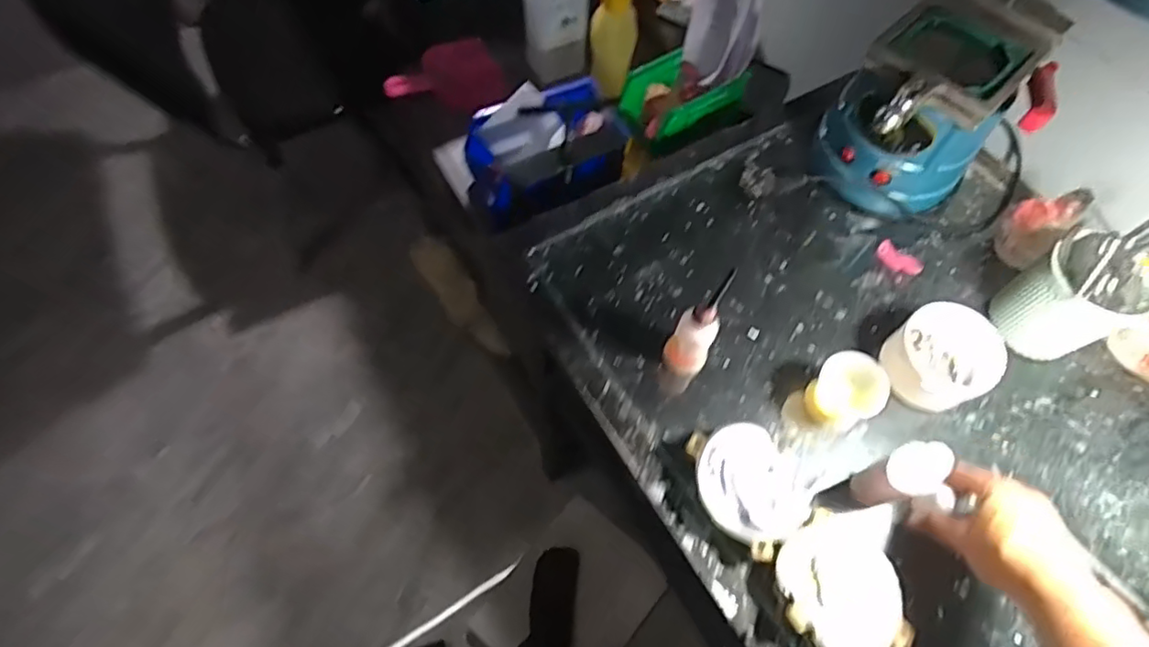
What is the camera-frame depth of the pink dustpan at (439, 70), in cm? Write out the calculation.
Edge pixels: (387, 97), (493, 56)
Physical size across the view: about 20.1 cm
Size in pixels = sqrt((493 - 387)^2 + (97 - 56)^2) = 114 px
Focal length: about 590 px
Depth = focal length * physical size / size in pixels = 590 * 20.1 / 114 = 104.0 cm
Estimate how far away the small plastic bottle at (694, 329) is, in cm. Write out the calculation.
Edge pixels: (733, 267), (688, 376)
Physical size across the view: about 10.9 cm
Size in pixels = sqrt((733 - 688)^2 + (376 - 267)^2) = 118 px
Depth = focal length * physical size / size in pixels = 590 * 10.9 / 118 = 54.5 cm
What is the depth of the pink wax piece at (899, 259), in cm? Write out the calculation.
Edge pixels: (877, 246), (919, 274)
Physical size across the view: about 5.8 cm
Size in pixels = sqrt((919 - 877)^2 + (274 - 246)^2) = 50 px
Depth = focal length * physical size / size in pixels = 590 * 5.8 / 50 = 68.4 cm
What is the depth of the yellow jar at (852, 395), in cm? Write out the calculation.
Edge pixels: (805, 389), (890, 389)
Physical size across the view: about 8.4 cm
Size in pixels = 890 - 805 = 85 px
Depth = focal length * physical size / size in pixels = 590 * 8.4 / 85 = 58.3 cm
